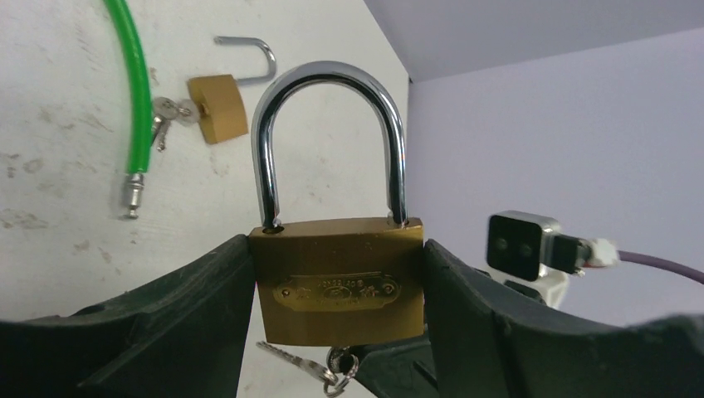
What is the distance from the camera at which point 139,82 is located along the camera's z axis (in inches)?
10.17

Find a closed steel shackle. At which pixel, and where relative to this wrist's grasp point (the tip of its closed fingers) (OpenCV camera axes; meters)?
(330, 141), offset (-0.024, -0.105, 0.364)

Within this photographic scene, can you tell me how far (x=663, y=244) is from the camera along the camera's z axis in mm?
612

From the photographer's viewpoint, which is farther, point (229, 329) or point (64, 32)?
point (64, 32)

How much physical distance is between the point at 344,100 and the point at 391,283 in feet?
1.51

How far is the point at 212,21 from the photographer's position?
0.33 m

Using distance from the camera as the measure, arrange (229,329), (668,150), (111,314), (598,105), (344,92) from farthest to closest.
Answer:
1. (598,105)
2. (668,150)
3. (344,92)
4. (229,329)
5. (111,314)

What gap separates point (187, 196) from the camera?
300mm

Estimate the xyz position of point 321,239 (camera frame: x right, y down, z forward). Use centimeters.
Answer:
(-1.0, 1.3, 13.3)

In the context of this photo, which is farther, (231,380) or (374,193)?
(374,193)

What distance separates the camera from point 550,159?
2.380 ft

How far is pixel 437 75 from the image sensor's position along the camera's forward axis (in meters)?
0.88

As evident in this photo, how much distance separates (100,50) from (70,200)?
105 millimetres

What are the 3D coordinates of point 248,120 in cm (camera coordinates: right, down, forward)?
(-10.4, -8.5, 36.7)

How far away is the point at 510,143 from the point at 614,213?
235mm

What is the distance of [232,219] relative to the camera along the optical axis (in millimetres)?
345

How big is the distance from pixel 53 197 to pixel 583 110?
843 mm

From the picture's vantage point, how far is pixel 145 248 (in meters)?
0.27

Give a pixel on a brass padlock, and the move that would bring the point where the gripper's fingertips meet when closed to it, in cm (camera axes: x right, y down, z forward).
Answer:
(339,283), offset (0.1, 1.4, -1.2)
